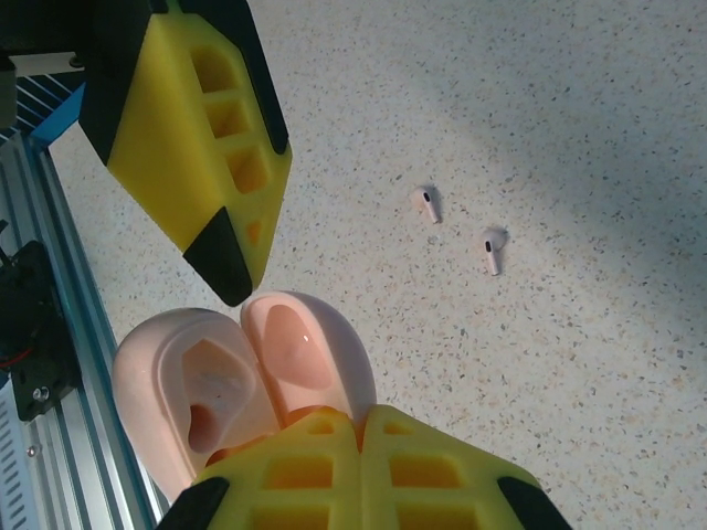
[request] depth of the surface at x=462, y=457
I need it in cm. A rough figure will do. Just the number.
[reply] 7
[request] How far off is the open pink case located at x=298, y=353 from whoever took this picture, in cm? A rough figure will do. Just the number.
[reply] 8
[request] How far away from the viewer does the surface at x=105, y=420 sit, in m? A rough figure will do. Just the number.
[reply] 0.38
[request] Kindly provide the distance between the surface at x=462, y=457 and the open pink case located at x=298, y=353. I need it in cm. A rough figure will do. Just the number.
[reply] 3
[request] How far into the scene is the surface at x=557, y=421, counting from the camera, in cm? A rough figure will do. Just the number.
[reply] 26
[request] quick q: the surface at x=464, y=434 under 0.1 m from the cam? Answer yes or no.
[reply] No
